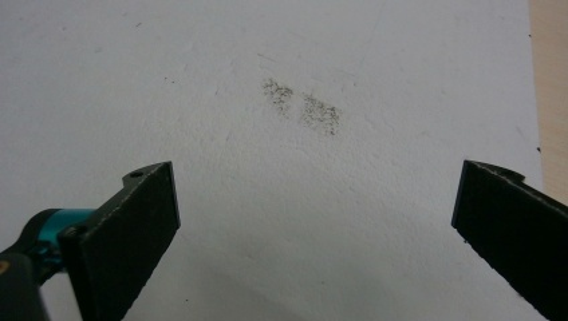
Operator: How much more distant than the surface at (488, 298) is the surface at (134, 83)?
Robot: 3.9 cm
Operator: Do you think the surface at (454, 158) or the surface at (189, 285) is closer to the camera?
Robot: the surface at (189, 285)
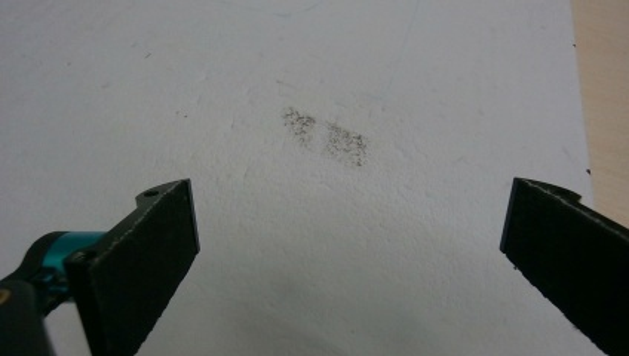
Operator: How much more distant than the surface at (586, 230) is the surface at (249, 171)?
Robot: 9.6 cm
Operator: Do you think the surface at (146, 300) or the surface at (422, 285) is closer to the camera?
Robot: the surface at (146, 300)
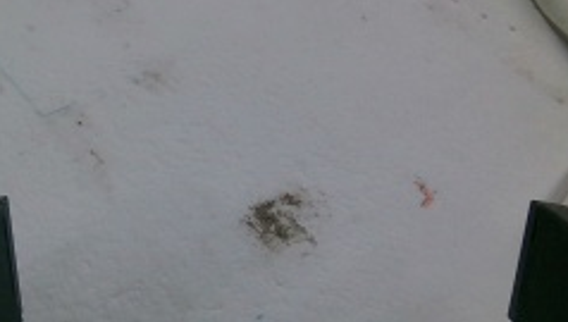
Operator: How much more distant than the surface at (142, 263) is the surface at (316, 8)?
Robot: 9.2 cm
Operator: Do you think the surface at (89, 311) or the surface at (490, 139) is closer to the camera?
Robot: the surface at (89, 311)
